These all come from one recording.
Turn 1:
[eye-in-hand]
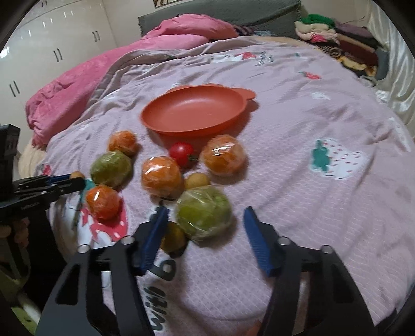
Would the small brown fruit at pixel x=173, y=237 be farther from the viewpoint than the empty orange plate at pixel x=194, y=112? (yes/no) No
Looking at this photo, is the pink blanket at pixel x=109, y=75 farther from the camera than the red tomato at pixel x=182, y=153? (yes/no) Yes
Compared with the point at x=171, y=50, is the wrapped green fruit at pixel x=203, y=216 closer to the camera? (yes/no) Yes
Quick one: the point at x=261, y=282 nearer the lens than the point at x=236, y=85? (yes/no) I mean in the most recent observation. Yes
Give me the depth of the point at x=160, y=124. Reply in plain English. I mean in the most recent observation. Roughly 22.5 centimeters from the viewpoint.
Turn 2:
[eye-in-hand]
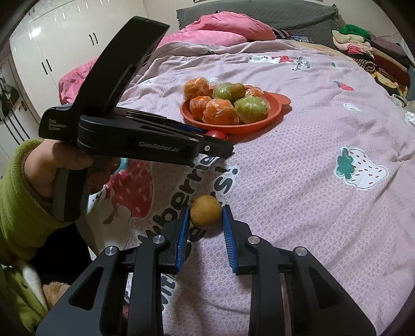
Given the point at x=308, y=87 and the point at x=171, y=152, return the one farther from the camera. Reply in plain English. The point at x=308, y=87 is further away.
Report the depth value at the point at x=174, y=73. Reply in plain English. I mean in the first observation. Somewhere near 33.5 centimeters.
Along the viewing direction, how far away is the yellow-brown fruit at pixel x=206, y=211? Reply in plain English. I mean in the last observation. That's 11.1 centimeters.
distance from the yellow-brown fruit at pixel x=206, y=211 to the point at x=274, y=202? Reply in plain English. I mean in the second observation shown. Around 5.7 centimeters, point to point.
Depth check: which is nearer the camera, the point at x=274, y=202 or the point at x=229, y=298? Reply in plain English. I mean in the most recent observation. I'd say the point at x=229, y=298.
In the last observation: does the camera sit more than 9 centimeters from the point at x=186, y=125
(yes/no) Yes
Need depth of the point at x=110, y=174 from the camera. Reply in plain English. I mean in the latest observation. Looks like 12.8 centimeters.
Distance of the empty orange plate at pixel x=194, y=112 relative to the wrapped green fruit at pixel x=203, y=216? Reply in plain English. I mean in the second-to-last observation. About 17.4 centimeters.
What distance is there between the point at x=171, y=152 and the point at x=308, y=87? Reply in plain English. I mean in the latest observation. Roughly 30.1 centimeters.
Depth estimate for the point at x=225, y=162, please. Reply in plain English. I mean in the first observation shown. I'd say 13.6 centimeters.
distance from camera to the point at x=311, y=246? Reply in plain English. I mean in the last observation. Roughly 8.7 centimeters.
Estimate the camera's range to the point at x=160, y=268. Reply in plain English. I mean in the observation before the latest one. Depth: 10.6 centimeters.
